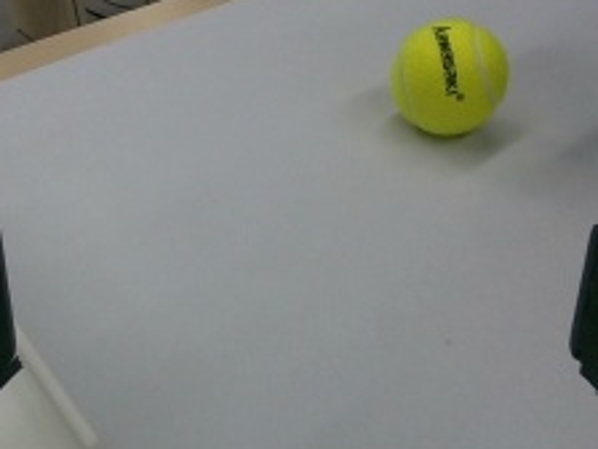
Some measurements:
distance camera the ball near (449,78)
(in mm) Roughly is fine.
329 mm
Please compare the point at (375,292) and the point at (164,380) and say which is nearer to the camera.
The point at (164,380)
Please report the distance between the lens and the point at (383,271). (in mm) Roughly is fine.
283 mm
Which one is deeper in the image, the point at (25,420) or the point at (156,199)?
The point at (156,199)
